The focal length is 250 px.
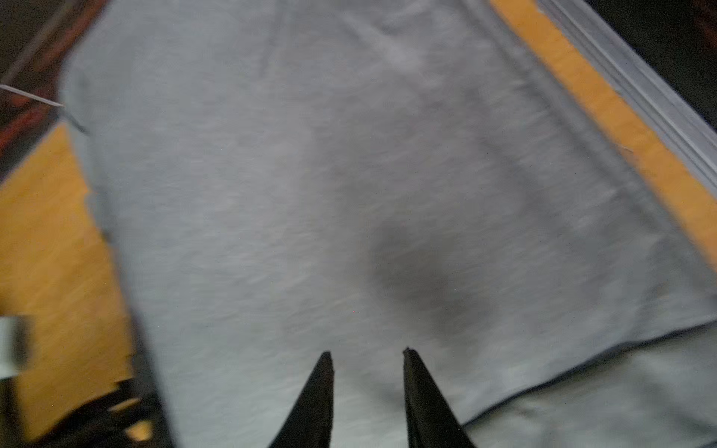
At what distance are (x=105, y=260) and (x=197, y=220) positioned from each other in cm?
15.5

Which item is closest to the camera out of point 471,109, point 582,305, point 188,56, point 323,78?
point 582,305

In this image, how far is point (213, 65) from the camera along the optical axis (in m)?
0.210

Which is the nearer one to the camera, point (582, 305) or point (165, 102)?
point (582, 305)

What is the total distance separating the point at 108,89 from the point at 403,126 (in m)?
0.296

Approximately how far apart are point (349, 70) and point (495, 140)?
10.9 cm

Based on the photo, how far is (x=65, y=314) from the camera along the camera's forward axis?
0.276 m

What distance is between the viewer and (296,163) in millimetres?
182

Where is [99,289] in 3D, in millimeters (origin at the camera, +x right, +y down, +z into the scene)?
(-268, 65, 261)

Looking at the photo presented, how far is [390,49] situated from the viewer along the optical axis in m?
0.174

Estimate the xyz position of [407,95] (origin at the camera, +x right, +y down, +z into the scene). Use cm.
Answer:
(3.4, -8.0, 16.9)

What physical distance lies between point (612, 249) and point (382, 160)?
0.443ft

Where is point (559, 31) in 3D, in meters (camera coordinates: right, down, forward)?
(0.132, -0.116, 0.163)

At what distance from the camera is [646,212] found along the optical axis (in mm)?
132

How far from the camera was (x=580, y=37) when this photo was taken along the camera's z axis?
0.162m

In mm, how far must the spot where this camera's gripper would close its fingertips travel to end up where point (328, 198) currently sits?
105

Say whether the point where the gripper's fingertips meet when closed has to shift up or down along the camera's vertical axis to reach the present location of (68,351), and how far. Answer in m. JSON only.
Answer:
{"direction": "down", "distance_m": 0.079}

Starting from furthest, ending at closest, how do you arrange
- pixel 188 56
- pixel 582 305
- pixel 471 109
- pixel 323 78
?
pixel 188 56 → pixel 323 78 → pixel 471 109 → pixel 582 305

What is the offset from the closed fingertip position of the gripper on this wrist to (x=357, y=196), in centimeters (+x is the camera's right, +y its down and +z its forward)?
(0.0, -6.8, 7.5)

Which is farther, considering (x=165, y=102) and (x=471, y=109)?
(x=165, y=102)

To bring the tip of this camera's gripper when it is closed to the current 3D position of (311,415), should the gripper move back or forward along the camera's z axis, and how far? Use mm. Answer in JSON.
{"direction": "back", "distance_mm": 28}

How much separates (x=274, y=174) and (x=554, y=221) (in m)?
0.180

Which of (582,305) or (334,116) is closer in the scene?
(582,305)

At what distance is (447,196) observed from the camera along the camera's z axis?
15.7 centimetres

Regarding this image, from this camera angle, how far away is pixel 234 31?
0.209 metres

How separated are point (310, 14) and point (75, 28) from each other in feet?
0.837

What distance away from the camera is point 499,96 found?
158 mm
